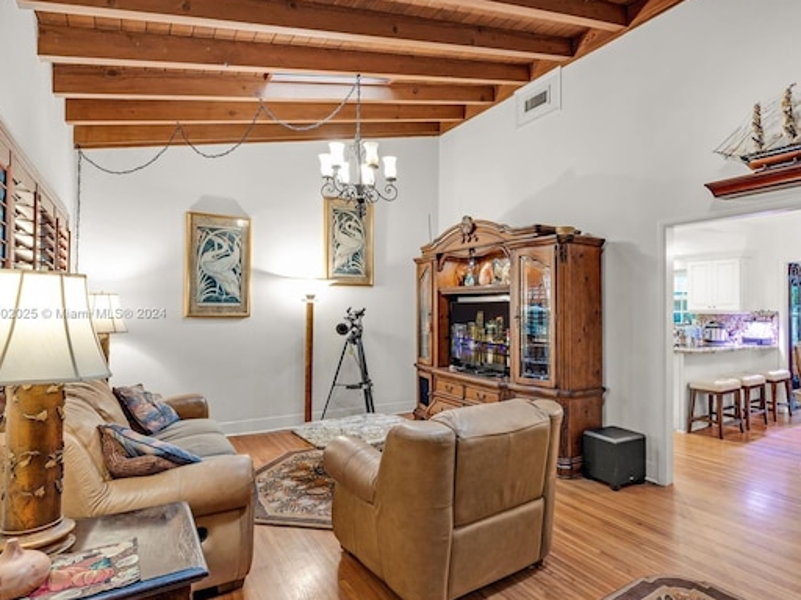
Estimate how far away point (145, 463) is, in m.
2.318
